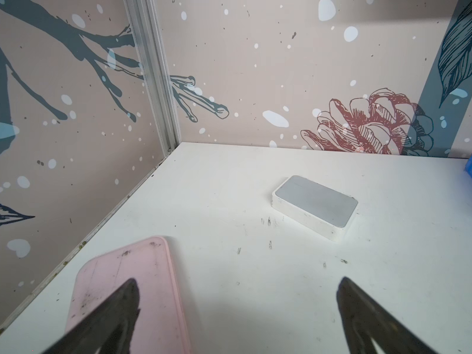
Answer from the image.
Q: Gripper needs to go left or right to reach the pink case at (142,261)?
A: Left, as far as I can tell.
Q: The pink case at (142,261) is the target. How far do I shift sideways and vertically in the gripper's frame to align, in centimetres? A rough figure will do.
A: Move 10cm to the left and 8cm down.
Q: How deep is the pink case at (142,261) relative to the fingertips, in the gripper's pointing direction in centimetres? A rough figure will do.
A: The pink case at (142,261) is 8cm ahead.
